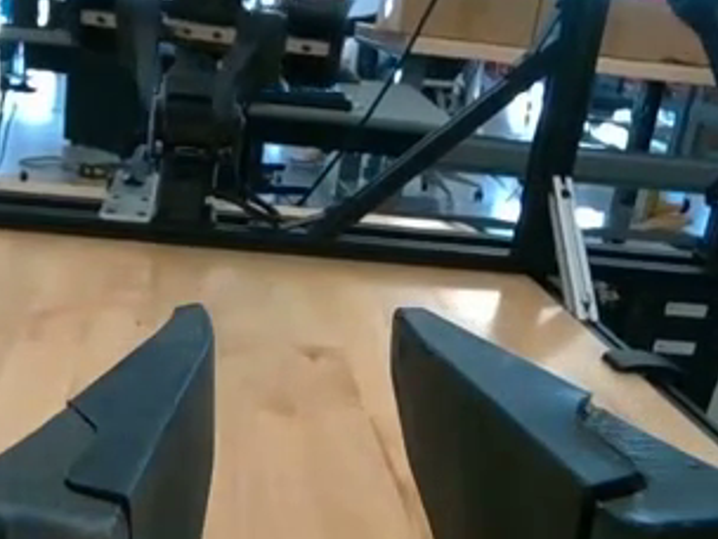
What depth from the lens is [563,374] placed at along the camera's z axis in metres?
0.612

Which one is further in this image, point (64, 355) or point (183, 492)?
point (64, 355)

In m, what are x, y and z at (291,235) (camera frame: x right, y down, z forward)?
(-0.070, -0.035, 0.769)

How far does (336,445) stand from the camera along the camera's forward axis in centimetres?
45.7

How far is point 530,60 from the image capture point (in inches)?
29.83

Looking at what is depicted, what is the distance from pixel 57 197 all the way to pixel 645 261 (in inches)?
24.90

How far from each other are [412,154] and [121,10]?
377 millimetres

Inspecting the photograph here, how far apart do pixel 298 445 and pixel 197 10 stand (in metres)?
0.281

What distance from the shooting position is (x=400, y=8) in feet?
8.425

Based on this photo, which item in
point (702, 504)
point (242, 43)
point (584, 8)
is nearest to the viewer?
point (702, 504)

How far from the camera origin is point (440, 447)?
3.65 inches

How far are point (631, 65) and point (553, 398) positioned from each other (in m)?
2.624

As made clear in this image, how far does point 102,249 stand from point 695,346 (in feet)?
2.073

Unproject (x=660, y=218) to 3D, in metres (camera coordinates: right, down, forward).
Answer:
(1.103, -0.197, 3.056)

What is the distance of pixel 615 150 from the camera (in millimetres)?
2796

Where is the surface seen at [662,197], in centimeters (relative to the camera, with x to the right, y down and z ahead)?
(110.0, -27.3, 301.6)

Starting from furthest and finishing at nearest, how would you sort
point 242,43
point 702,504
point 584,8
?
1. point 584,8
2. point 242,43
3. point 702,504

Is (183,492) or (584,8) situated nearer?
(183,492)

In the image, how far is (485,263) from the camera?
32.36 inches

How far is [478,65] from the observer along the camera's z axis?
2700 millimetres

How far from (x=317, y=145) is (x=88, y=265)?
2.279ft

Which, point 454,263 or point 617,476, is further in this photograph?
point 454,263

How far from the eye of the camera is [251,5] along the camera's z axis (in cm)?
51.2
